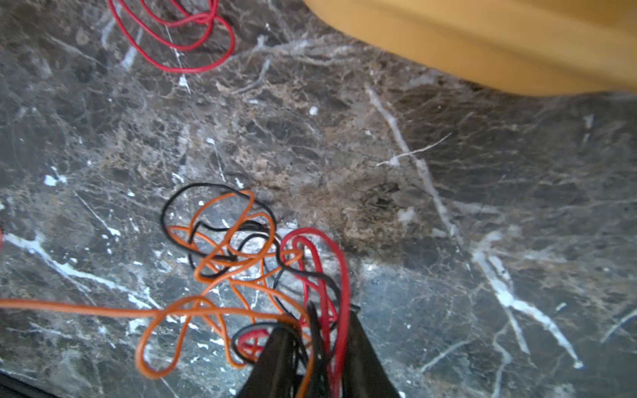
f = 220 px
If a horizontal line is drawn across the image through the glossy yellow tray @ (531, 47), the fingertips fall below it.
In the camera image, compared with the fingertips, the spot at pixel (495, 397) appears lower.
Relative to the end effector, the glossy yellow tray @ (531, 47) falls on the right.
